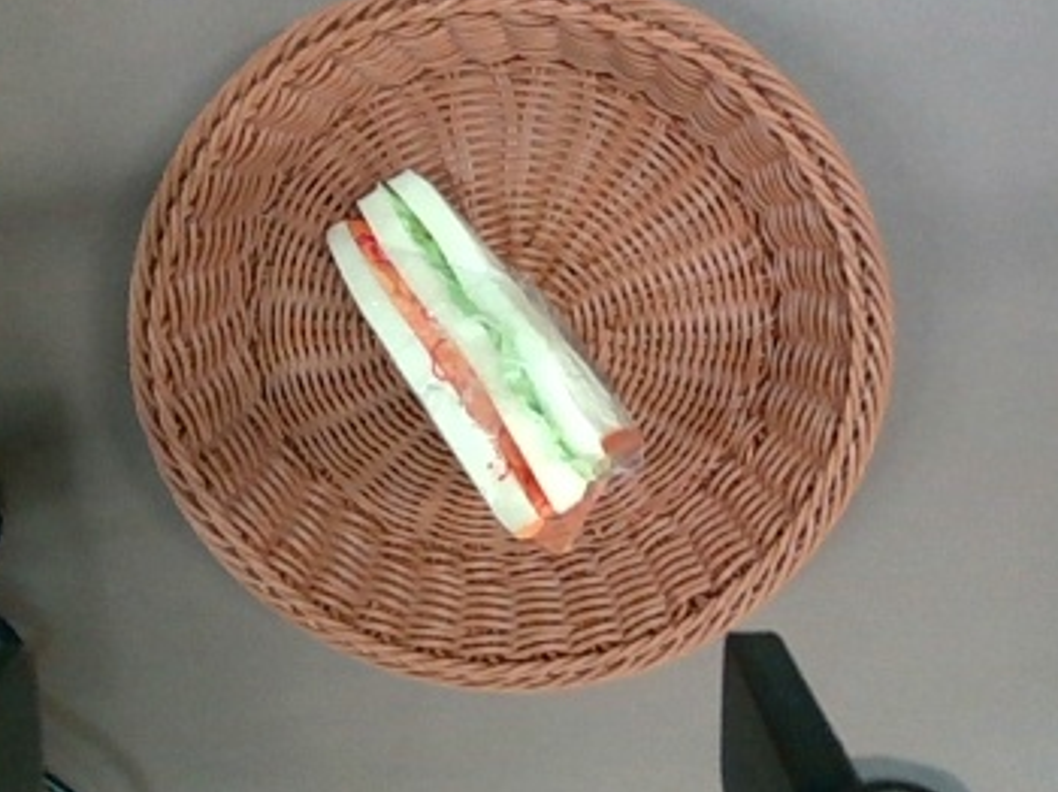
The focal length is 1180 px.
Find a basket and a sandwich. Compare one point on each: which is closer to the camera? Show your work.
Basket: pixel (763, 198), depth ≈ 47.3 cm
Sandwich: pixel (479, 352), depth ≈ 41.7 cm
Comparison: 41.7 < 47.3
Closer: sandwich
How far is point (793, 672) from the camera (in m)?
0.13
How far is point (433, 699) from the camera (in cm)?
55.3
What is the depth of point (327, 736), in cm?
55.9
